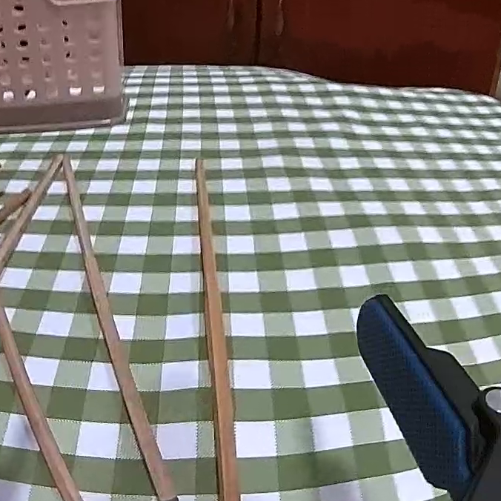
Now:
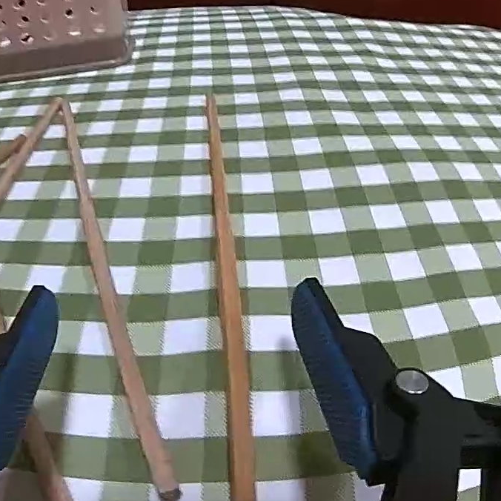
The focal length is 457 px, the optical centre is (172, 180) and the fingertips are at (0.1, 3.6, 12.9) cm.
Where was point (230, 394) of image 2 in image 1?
[218, 423]
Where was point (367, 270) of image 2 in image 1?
[334, 323]
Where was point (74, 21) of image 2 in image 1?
[75, 81]
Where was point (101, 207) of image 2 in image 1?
[103, 262]
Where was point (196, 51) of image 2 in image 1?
[185, 113]
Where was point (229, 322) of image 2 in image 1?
[216, 365]
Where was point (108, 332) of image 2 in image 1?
[114, 371]
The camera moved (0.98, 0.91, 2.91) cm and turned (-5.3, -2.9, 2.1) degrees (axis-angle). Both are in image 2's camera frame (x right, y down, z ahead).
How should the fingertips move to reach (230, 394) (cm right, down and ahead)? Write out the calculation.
In image 1: (218, 423)
Lens distortion: too large to triangulate
Depth by eye ≈ 12.5 cm
Right of the camera ≈ 1.8 cm
Down from the camera ≈ 6.4 cm
Offset = (right, down, depth) - fingertips = (1.8, 6.4, 12.5) - (0.1, 3.6, 12.9) = (1.7, 2.8, -0.4) cm
Between the fingers? no
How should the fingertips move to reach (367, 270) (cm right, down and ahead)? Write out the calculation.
In image 1: (334, 323)
Lens distortion: too large to triangulate
Depth by eye ≈ 16.2 cm
Right of the camera ≈ 7.5 cm
Down from the camera ≈ 3.5 cm
Offset = (right, down, depth) - fingertips = (7.5, 3.5, 16.2) - (0.1, 3.6, 12.9) = (7.4, -0.1, 3.3) cm
Between the fingers? no
